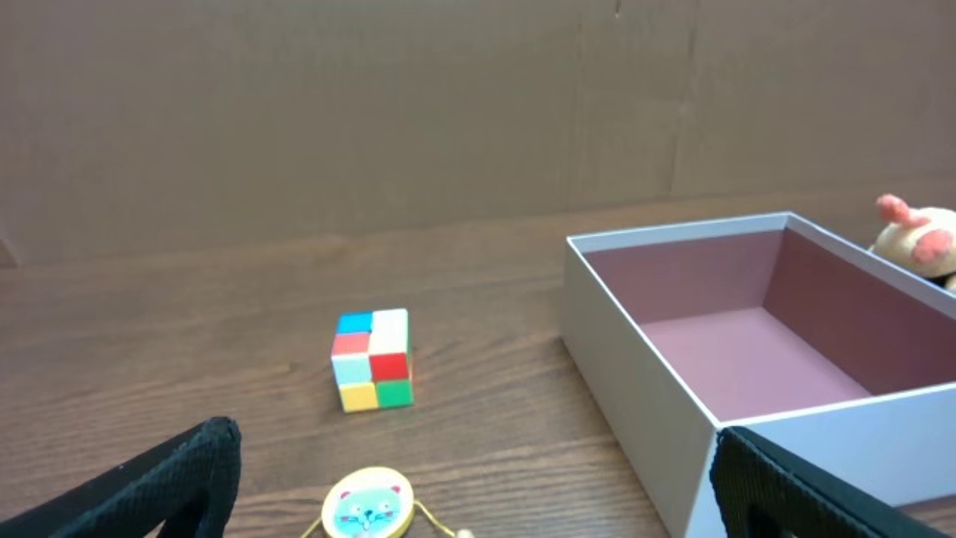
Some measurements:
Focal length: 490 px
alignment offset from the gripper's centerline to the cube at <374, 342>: left by 7.0 cm, down by 11.4 cm
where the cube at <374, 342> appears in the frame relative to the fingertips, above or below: above
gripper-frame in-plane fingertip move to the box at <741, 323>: right by 22.4 cm, down by 14.9 cm
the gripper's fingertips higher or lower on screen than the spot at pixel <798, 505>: higher
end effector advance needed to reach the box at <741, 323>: 28.0 cm
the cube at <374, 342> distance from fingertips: 24.0 cm
